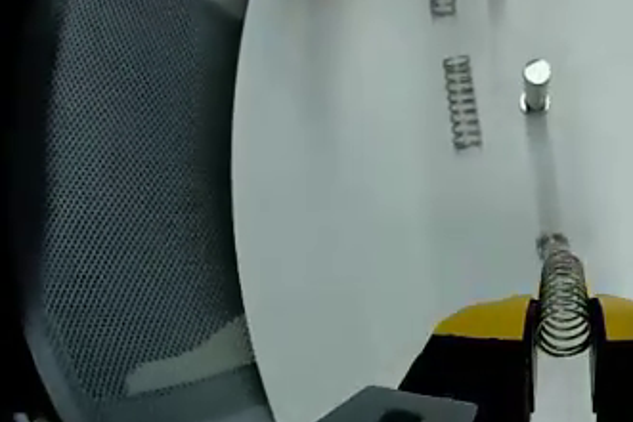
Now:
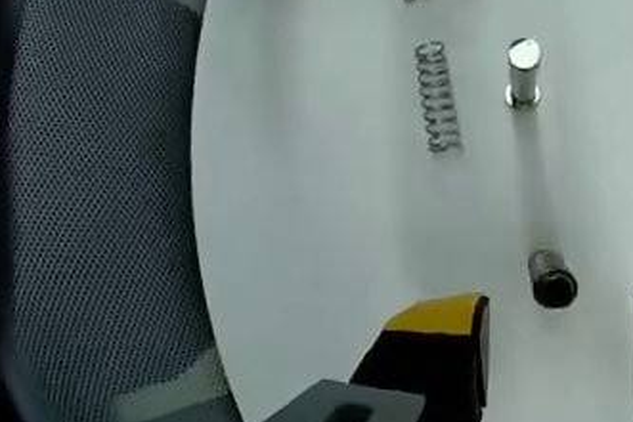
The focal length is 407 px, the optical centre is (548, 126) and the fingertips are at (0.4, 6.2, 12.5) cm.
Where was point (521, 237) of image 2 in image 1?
[531, 231]
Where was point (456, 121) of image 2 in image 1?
[477, 123]
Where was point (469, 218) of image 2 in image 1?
[487, 211]
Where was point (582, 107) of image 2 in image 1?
[587, 117]
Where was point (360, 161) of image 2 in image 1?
[392, 157]
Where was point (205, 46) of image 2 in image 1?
[246, 53]
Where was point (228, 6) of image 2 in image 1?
[269, 17]
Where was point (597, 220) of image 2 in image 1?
[598, 220]
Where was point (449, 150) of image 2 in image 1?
[471, 148]
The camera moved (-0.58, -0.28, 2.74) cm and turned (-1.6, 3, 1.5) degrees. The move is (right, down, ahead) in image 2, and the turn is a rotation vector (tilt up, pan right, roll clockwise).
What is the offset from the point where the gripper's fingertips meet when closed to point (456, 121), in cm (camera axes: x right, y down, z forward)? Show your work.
Same point in image 1: (477, 123)
Lens distortion: small
Corrected for the turn = (477, 123) rotated by (1.6, -3, -1.5) degrees = (455, 114)
Disparity in y = 114 - 121 = -7 px, too small to triangulate
Depth ~ 19.1 cm
Right of the camera = (x - centre x) * depth / focal length = (456 - 548) * 19.1 / 407 = -4.3 cm
Down from the camera = (y - centre y) * depth / focal length = (121 - 126) * 19.1 / 407 = -0.2 cm
Offset = (right, down, depth) - fingertips = (-4.3, -0.2, 19.1) - (0.4, 6.2, 12.5) = (-4.7, -6.4, 6.6) cm
Between the fingers? no
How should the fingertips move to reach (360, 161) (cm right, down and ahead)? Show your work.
Same point in image 1: (392, 157)
Lens distortion: large, but it has little effect on this depth
Corrected for the turn = (392, 157) rotated by (1.6, -3, -1.5) degrees = (368, 151)
Disparity in y = 151 - 161 = -10 px
Pixels from centre = 151 - 126 = 25 px
Depth = (focal length * move down - pixels from centre * move ahead) / disparity = (407 * (-0.28) - 25 * 2.74) / (-10) = (-113.96 - 68.5) / (-10) = -182.46 / (-10) = 18.2 cm
Right of the camera ~ -9.1 cm
Down from the camera ~ 1.7 cm
Offset = (right, down, depth) - fingertips = (-9.1, 1.7, 18.2) - (0.4, 6.2, 12.5) = (-9.5, -4.5, 5.7) cm
Between the fingers? no
